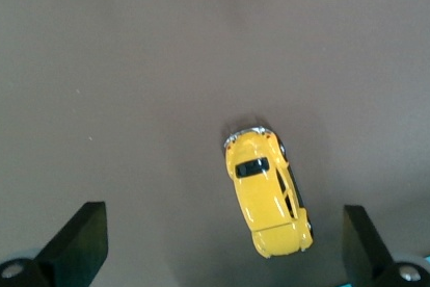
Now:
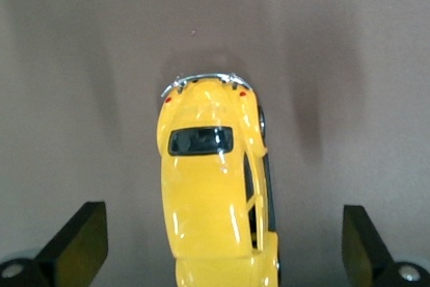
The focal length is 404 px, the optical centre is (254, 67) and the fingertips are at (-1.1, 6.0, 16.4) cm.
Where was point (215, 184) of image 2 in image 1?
[264, 188]
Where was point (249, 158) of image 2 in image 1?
[279, 170]
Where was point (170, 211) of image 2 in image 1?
[244, 207]
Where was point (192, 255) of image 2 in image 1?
[260, 228]
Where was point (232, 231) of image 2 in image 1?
[278, 211]
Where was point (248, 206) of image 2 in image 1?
[284, 196]
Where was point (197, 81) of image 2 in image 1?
[242, 134]
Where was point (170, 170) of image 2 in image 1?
[239, 185]
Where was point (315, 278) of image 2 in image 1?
[333, 228]
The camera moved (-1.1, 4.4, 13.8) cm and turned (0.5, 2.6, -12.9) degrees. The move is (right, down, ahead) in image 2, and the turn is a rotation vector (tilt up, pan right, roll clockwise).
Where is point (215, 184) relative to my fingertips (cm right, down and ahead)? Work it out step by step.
Same point in image 1: (264, 188)
Lens distortion: small
Corrected for the turn = (264, 188) rotated by (-0.5, -2.6, 12.9) degrees = (218, 189)
Disparity in y = 189 − 184 = 5 px, too small to triangulate
Estimated depth ≈ 15.6 cm
Right of the camera = (x − centre x) × depth ÷ focal length = (215 − 254) × 15.6 ÷ 404 = -1.5 cm
Down from the camera = (y − centre y) × depth ÷ focal length = (184 − 67) × 15.6 ÷ 404 = 4.5 cm
From the fingertips = (right, down, depth) − fingertips = (-1.5, 4.5, 15.6) − (-1.1, 6.0, 16.4) = (-0.4, -1.5, -0.8) cm
Would the fingertips close on that exact spot? maybe
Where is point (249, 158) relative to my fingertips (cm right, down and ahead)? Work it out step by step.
Same point in image 1: (279, 170)
Lens distortion: small
Corrected for the turn = (279, 170) rotated by (-0.5, -2.6, 12.9) degrees = (237, 175)
Disparity in y = 175 − 158 = 17 px
Pixels from centre = 175 − 67 = 108 px
Depth = (focal length × move down − pixels from centre × move ahead) ÷ disparity = (404 × 4.4 − 108 × 13.8) ÷ 17 = (1777.6 − 1490.4) ÷ 17 = 287.2 ÷ 17 = 16.9 cm
Right of the camera = (x − centre x) × depth ÷ focal length = (249 − 254) × 16.9 ÷ 404 = -0.2 cm
Down from the camera = (y − centre y) × depth ÷ focal length = (158 − 67) × 16.9 ÷ 404 = 3.8 cm
From the fingertips = (right, down, depth) − fingertips = (-0.2, 3.8, 16.9) − (-1.1, 6.0, 16.4) = (0.9, -2.2, 0.5) cm
Would the fingertips close on that exact spot? no
